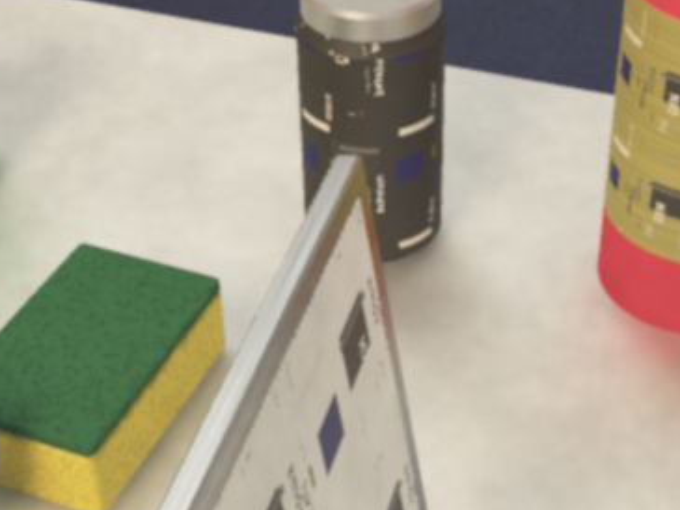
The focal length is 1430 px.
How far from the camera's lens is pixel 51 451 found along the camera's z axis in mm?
551

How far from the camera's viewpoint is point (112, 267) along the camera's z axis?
24.59 inches

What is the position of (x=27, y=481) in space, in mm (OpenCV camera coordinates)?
(-123, 89, 569)

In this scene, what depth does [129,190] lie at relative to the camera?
736 millimetres

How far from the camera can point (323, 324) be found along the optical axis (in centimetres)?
38.4

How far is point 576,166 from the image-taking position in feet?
2.439

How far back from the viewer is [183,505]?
31.0 cm

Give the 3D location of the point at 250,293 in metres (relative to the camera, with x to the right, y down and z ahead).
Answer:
(-0.042, 0.018, 0.670)

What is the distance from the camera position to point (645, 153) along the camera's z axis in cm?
59.8

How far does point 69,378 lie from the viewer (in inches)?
22.45
